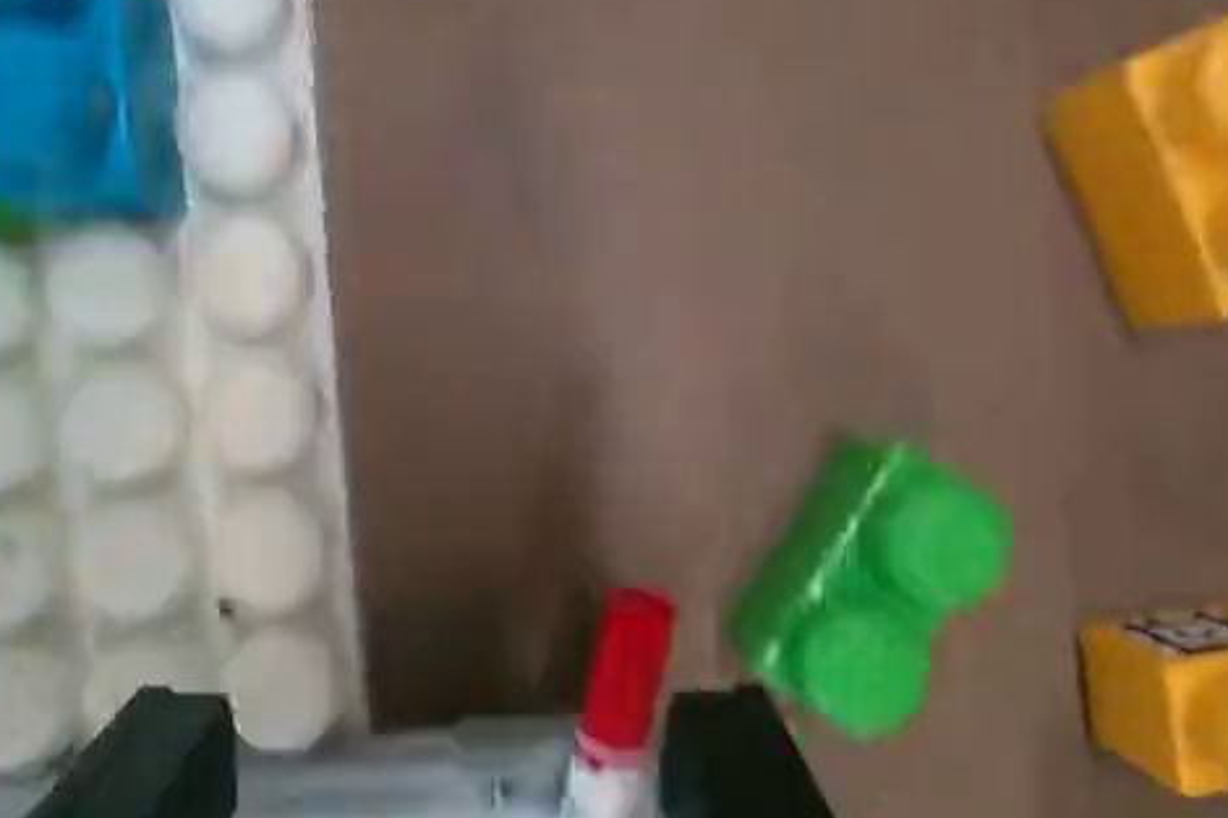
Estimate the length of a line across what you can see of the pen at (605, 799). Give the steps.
Physical span ≈ 1.6 cm
Opposite edges: (562, 790), (633, 806)
Apparent span = sqrt((633 - 562)^2 + (806 - 790)^2) = 73 px
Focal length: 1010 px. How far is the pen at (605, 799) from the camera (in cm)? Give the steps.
Depth = focal length * physical span / apparent span = 1010 * 1.6 / 73 = 22.1 cm
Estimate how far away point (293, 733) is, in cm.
22.6
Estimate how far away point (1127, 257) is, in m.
0.253
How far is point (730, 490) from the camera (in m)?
0.264
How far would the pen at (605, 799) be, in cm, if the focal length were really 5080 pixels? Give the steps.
Depth = focal length * physical span / apparent span = 5080 * 1.6 / 73 = 111.3 cm
